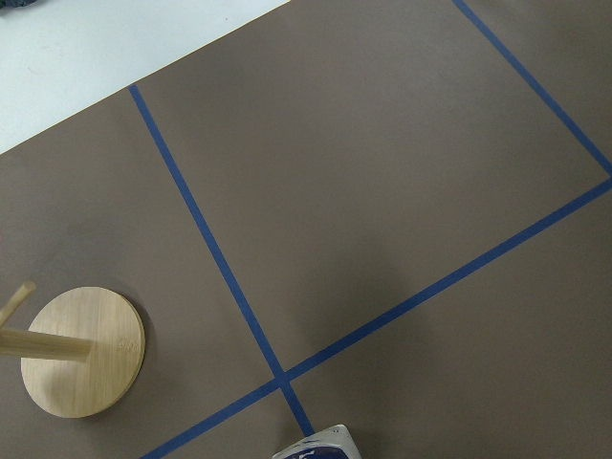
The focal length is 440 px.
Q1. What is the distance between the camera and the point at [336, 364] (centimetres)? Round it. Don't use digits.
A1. Forty-three centimetres

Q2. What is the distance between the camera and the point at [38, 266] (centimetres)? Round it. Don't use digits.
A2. Forty-nine centimetres

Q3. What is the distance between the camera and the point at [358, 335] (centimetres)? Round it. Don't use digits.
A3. Forty-three centimetres

